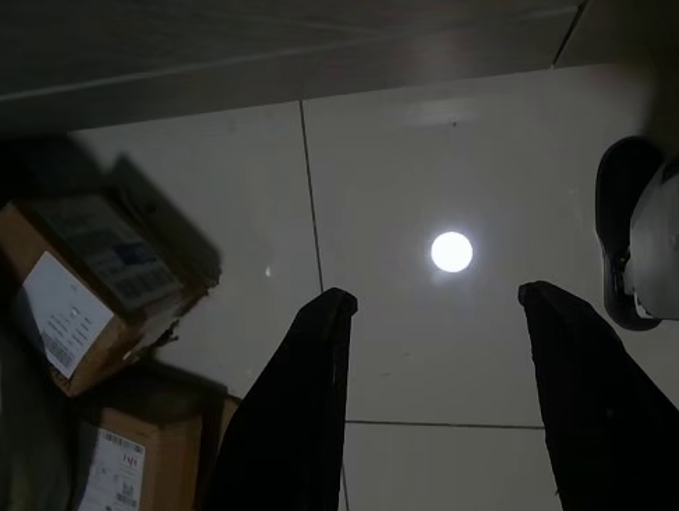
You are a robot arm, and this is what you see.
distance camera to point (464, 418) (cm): 68
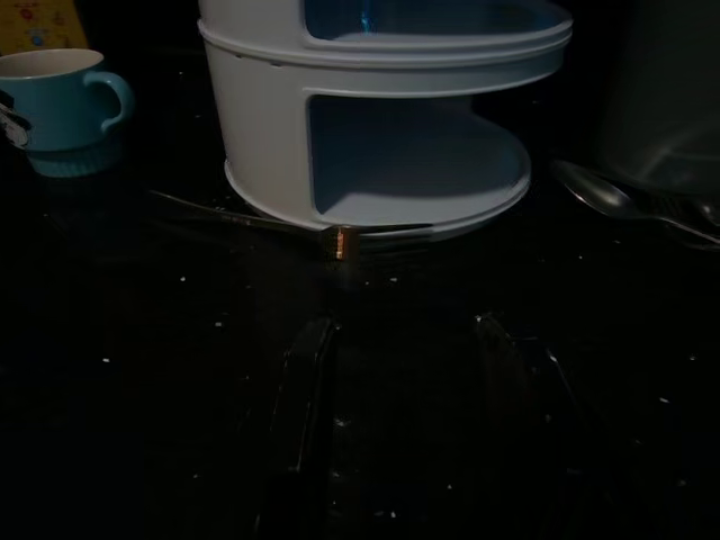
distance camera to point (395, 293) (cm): 25
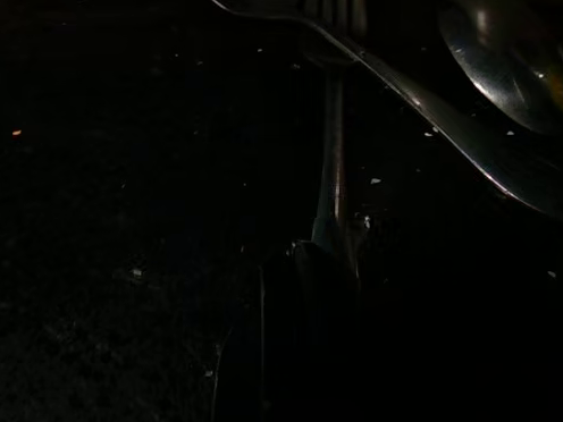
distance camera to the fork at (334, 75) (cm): 17
